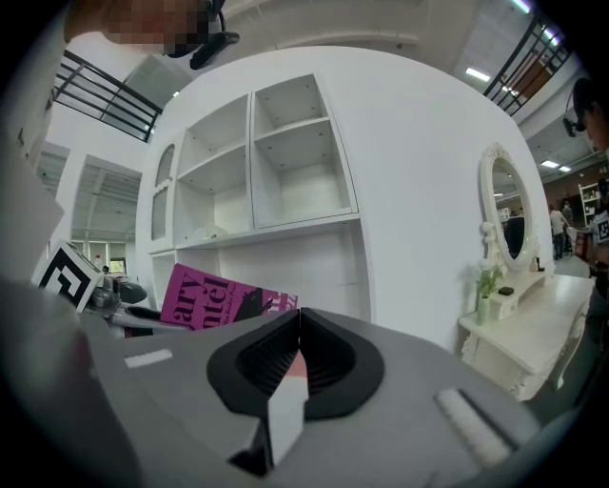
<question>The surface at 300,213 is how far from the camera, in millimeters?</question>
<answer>606 mm</answer>
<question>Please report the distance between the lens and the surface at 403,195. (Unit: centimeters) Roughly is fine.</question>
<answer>51 cm</answer>
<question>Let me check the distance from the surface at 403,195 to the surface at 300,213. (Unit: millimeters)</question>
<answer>440 mm</answer>
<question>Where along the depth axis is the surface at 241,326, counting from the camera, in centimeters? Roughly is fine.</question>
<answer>7 cm</answer>
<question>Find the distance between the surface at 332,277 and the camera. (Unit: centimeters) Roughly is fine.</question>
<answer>57 cm</answer>
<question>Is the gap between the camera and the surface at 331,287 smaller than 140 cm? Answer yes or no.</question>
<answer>yes</answer>
